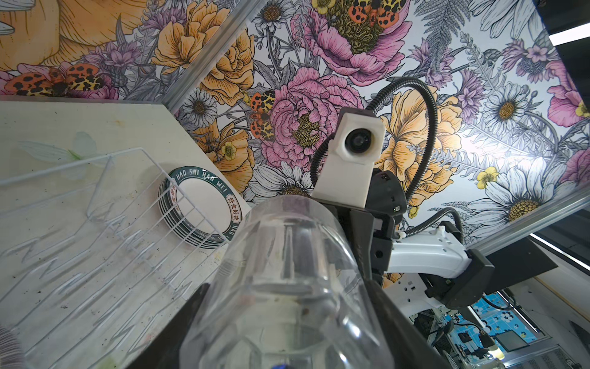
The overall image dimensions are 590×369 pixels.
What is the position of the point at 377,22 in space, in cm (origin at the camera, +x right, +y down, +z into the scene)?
(25.3, -40.5, 57.8)

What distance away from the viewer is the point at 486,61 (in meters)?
0.57

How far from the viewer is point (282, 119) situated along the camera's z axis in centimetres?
69.5

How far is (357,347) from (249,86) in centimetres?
71.4

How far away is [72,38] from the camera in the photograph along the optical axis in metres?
0.35

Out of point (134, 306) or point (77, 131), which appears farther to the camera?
point (77, 131)

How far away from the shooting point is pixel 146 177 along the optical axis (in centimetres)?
45.6

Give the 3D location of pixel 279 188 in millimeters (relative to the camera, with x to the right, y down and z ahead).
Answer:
(-31, 39, 765)

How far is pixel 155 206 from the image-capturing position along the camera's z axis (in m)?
0.43

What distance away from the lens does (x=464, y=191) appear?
67.4 centimetres

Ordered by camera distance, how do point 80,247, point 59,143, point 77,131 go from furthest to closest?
point 77,131 → point 59,143 → point 80,247

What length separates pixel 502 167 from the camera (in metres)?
0.64

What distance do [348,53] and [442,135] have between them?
0.37 metres

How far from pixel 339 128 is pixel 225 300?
0.14 meters

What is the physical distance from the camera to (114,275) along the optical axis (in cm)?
30.9

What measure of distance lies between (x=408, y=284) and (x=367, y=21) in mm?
629

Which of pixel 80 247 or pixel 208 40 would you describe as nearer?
pixel 80 247
